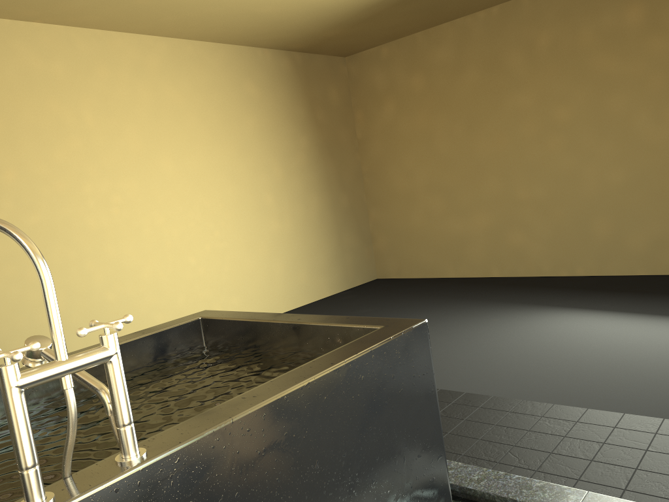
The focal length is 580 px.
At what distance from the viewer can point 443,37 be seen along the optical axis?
5974 mm

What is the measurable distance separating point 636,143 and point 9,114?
494 centimetres

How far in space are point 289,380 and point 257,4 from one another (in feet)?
12.7

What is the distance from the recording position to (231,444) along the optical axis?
44.6 inches

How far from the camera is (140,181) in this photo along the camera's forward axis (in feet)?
15.5

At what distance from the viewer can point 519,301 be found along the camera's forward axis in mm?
4847

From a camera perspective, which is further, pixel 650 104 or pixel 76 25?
pixel 650 104

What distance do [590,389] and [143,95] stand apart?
3951mm

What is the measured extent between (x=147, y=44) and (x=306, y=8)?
1.36 metres

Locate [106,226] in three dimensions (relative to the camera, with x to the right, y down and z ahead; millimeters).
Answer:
(-1771, -122, 4494)

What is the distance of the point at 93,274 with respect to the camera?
4.40 meters

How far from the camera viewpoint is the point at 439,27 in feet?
19.6

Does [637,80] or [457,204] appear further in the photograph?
[457,204]

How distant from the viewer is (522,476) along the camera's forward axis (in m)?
2.01

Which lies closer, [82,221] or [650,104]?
[82,221]

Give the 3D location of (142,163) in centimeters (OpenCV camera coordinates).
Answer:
(-158, -65, 475)

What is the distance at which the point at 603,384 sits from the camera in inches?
114

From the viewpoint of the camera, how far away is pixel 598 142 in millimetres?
5181

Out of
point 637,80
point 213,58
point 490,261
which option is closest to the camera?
point 637,80

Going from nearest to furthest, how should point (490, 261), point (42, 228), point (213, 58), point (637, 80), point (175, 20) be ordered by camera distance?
1. point (42, 228)
2. point (175, 20)
3. point (637, 80)
4. point (213, 58)
5. point (490, 261)

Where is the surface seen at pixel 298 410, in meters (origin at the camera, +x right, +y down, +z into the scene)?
(-0.08, 0.37, 1.27)

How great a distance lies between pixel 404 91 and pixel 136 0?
3177mm

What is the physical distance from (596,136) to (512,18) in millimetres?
1379
